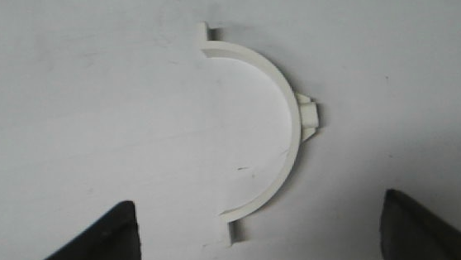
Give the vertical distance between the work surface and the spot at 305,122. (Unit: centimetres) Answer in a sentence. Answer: The spot at 305,122 is 1.6 cm above the work surface.
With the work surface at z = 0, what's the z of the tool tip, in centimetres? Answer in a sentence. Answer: To bring its tips level with the work surface, the hand must descend 16.4 cm.
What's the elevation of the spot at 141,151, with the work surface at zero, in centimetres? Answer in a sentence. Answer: Measured up from the work surface, the spot at 141,151 is at 0.0 cm.
